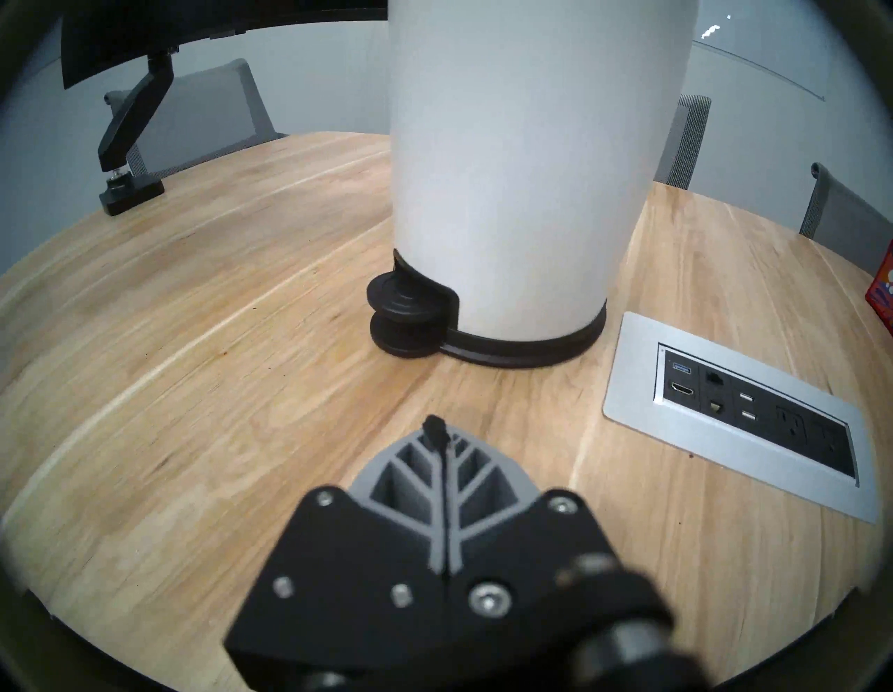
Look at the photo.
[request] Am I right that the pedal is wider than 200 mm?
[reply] no
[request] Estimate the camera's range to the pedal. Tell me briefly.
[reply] The pedal sits about 208 mm away.
